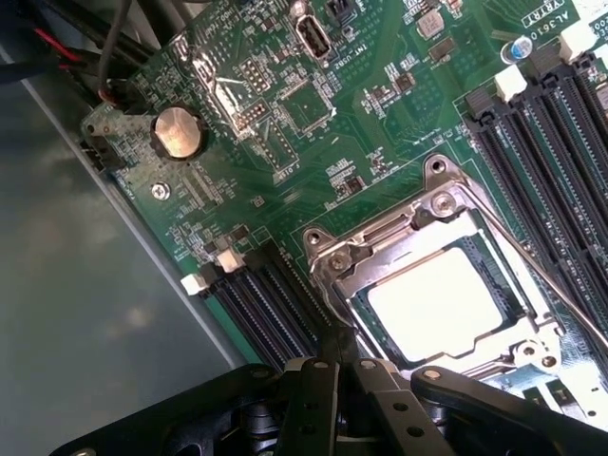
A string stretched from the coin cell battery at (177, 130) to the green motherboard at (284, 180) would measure 0.047 meters.
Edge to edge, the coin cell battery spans 0.018 meters.
